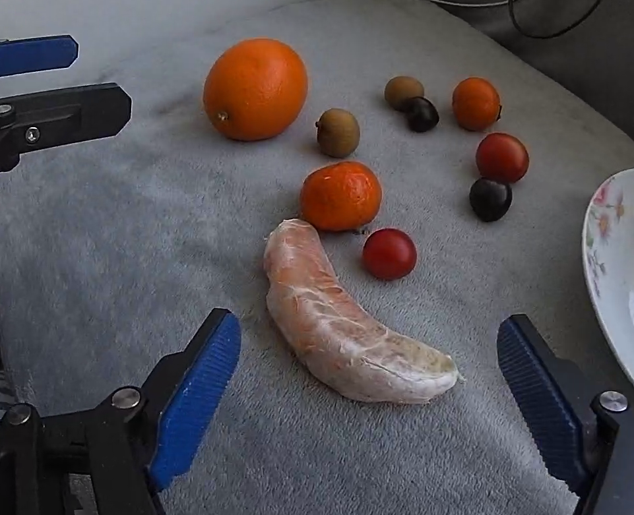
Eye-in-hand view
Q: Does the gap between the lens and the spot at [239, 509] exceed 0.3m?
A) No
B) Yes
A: A
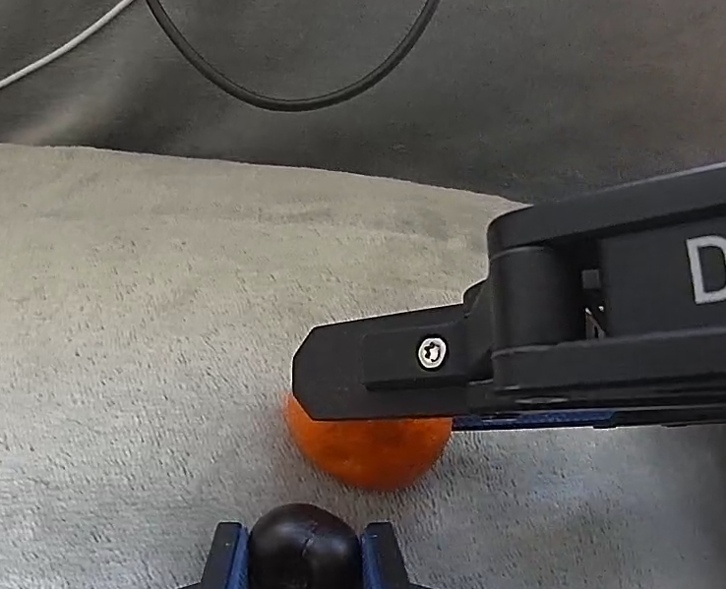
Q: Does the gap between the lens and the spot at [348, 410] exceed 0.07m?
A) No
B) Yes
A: B
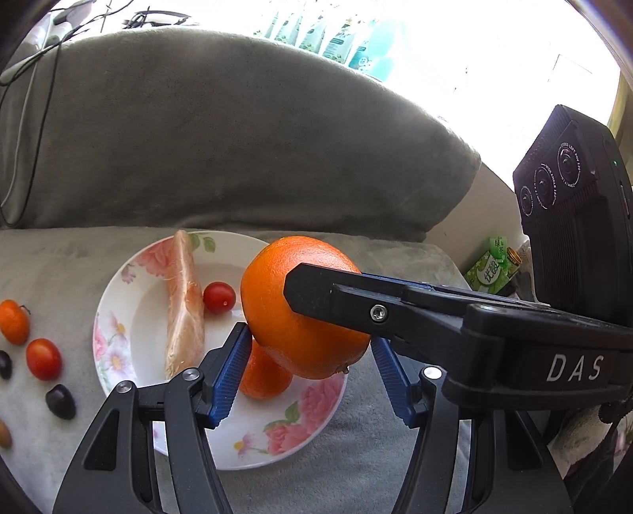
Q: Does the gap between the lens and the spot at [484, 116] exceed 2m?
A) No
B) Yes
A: A
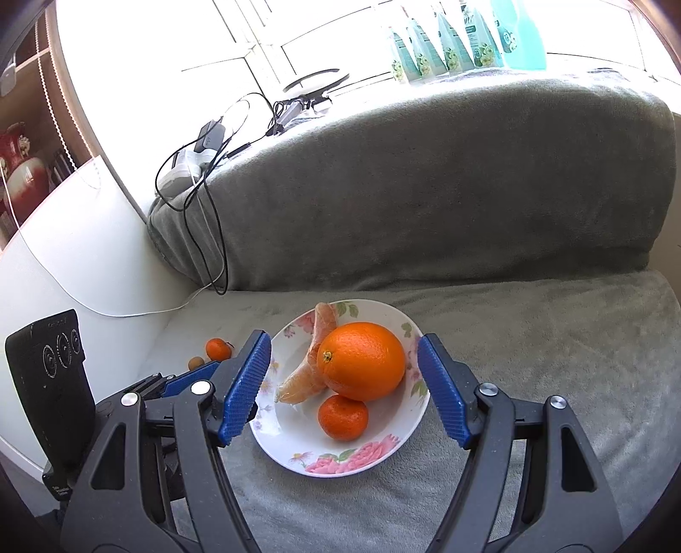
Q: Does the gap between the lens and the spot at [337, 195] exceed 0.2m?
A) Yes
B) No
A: A
